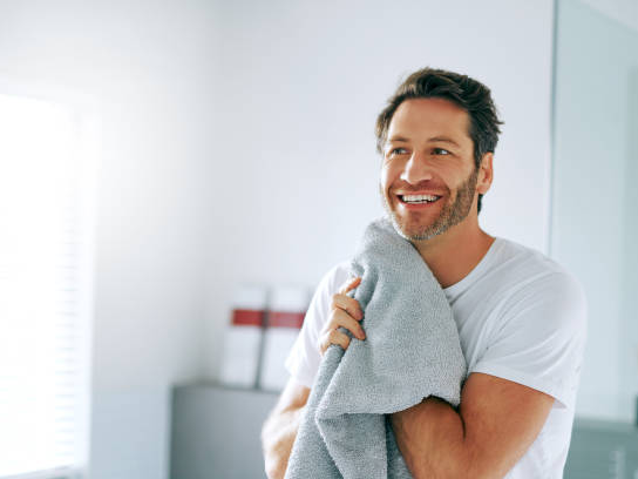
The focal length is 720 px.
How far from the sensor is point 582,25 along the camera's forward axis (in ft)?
6.42

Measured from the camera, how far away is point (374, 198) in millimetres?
2459

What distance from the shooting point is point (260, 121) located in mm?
2766

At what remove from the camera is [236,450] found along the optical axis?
2571 mm

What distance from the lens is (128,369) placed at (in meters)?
2.53

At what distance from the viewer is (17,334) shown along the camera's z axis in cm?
221

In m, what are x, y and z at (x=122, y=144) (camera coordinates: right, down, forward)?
(-0.69, -0.33, 2.51)

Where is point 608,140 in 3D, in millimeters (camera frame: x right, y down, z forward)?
(757, -260, 1880)

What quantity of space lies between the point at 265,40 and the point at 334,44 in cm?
32

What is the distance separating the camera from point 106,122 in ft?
8.03

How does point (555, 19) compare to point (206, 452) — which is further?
point (206, 452)

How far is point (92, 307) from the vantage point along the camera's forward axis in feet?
7.85

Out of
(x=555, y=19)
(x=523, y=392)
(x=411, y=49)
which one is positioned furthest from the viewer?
(x=411, y=49)

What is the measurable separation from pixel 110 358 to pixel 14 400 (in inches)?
13.7

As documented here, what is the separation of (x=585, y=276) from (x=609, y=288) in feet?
0.22

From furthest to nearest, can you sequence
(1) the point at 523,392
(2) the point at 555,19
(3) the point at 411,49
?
1. (3) the point at 411,49
2. (2) the point at 555,19
3. (1) the point at 523,392

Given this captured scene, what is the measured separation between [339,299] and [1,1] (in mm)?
1539

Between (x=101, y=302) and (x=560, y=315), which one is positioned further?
(x=101, y=302)

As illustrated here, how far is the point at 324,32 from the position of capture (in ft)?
8.57

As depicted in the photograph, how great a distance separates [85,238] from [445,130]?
1579mm

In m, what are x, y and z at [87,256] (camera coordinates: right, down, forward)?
(-0.78, 0.06, 2.41)

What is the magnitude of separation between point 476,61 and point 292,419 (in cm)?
139

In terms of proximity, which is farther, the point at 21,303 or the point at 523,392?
the point at 21,303
